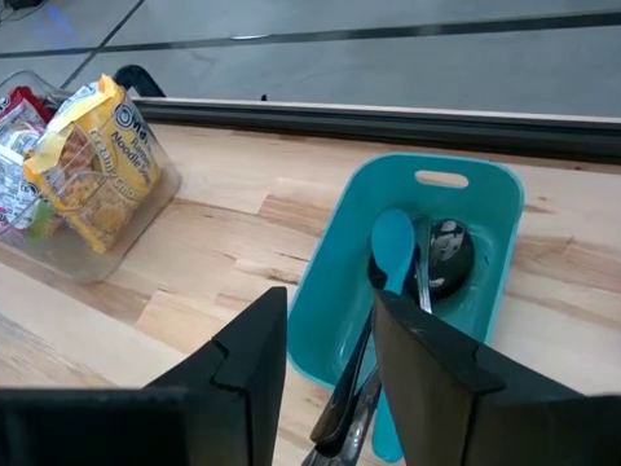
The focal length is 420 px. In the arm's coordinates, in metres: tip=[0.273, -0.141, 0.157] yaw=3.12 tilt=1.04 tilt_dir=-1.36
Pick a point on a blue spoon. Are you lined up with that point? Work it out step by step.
Blue spoon: pixel (391, 240)
Going straight down, the gripper lands at: (421, 436)
Error right in the picture ≈ 0.003 m
Error up in the picture ≈ 0.120 m
Picture right, in the arm's axes = (cos(yaw), sin(yaw)) = (cos(3.12), sin(3.12)) = (-1.000, 0.022)
Picture up, in the arm's axes = (-sin(yaw), cos(yaw)) = (-0.022, -1.000)
Move = error right * picture right + error up * picture up = 0.003 * (-1.000, 0.022) + 0.120 * (-0.022, -1.000) = (-0.006, -0.120) m
Target = tip + move = (0.273, -0.141) + (-0.006, -0.120) = (0.267, -0.261) m
Distance to move = sqrt((-0.006)^2 + (-0.120)^2) = 0.120 m
Lined up (within 0.02 m)? 0.120 >= 0.02, so no
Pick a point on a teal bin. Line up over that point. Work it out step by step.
Teal bin: pixel (403, 180)
Going straight down, the gripper lands at: (421, 436)
Error right in the picture ≈ 0.020 m, after correcting for the viewing angle (in raw pixels, the point is left of the landing spot)
Error up in the picture ≈ 0.152 m
Picture right, in the arm's axes = (cos(yaw), sin(yaw)) = (cos(3.12), sin(3.12)) = (-1.000, 0.022)
Picture up, in the arm's axes = (-sin(yaw), cos(yaw)) = (-0.022, -1.000)
Move = error right * picture right + error up * picture up = 0.020 * (-1.000, 0.022) + 0.152 * (-0.022, -1.000) = (-0.023, -0.152) m
Target = tip + move = (0.273, -0.141) + (-0.023, -0.152) = (0.250, -0.293) m
Distance to move = sqrt((-0.023)^2 + (-0.152)^2) = 0.154 m
Lined up already (within 0.02 m)? 0.154 >= 0.02, so no
